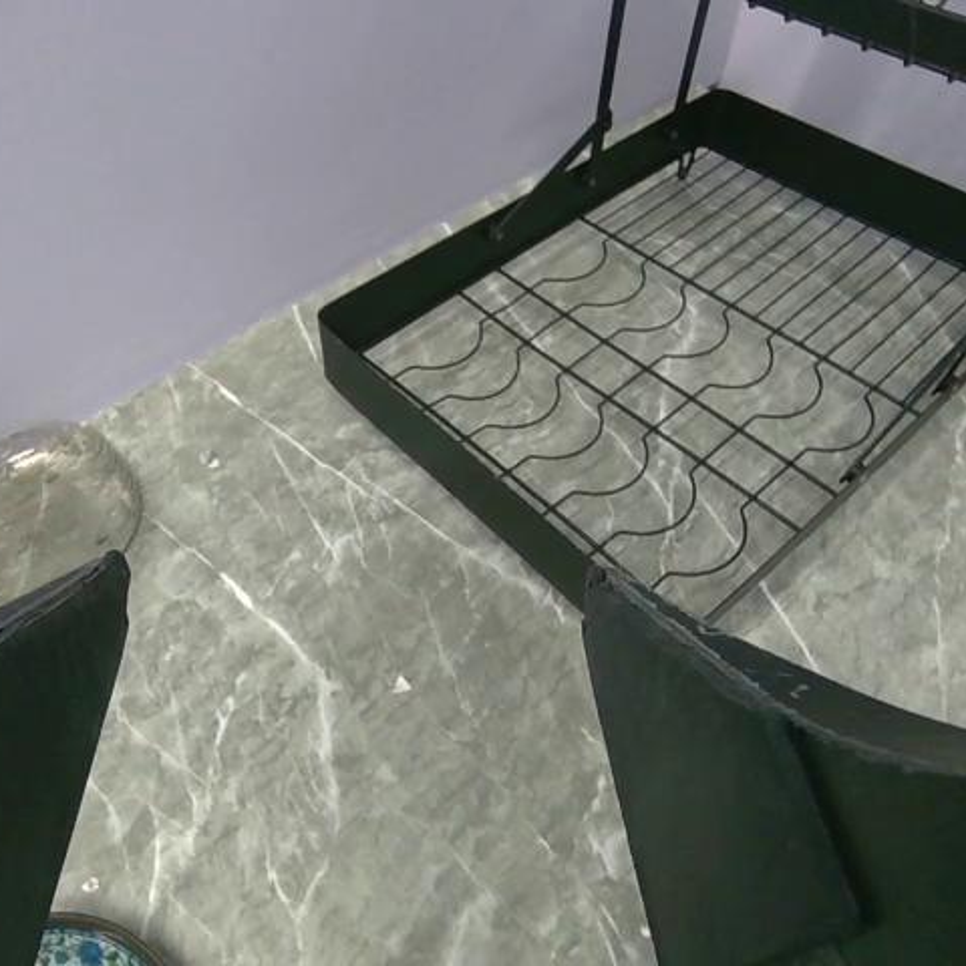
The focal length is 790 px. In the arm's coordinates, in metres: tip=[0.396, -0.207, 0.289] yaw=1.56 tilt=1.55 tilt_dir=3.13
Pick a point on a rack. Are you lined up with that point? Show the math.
Rack: pixel (663, 361)
Where the gripper would land if it went straight down: (413, 891)
Offset right in the picture ≈ 0.171 m
Offset up in the picture ≈ 0.312 m
Picture right, in the arm's axes = (cos(yaw), sin(yaw)) = (cos(1.56), sin(1.56)) = (0.011, 1.000)
Picture up, in the arm's axes = (-sin(yaw), cos(yaw)) = (-1.000, 0.011)
Move = offset right × picture right + offset up × picture up = 0.171 × (0.011, 1.000) + 0.312 × (-1.000, 0.011) = (-0.310, 0.174) m
Goal = tip + move = (0.396, -0.207) + (-0.310, 0.174) = (0.086, -0.033) m
Length of the move = √((-0.310)² + 0.174²) = 0.355 m
Lined up (within 0.02 m)? 0.355 ≥ 0.02, so no
